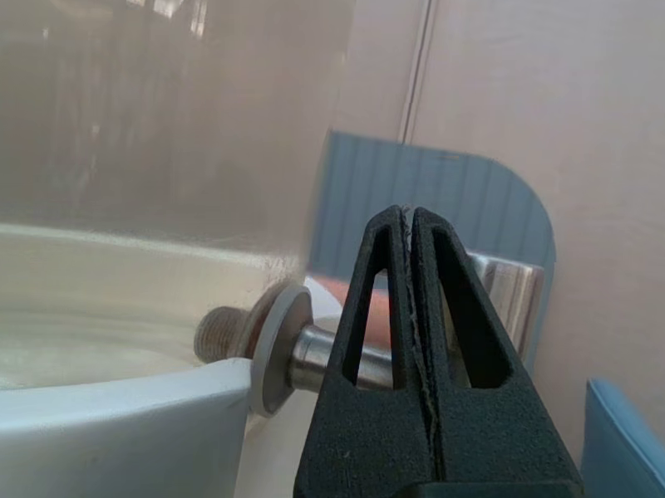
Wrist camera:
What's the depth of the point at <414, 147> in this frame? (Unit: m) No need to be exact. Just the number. 1.13
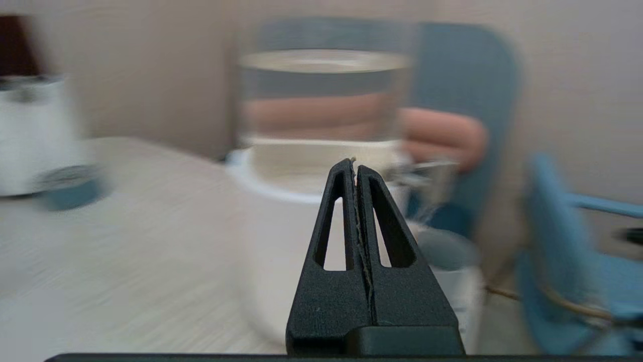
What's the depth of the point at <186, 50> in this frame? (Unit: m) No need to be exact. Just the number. 1.30
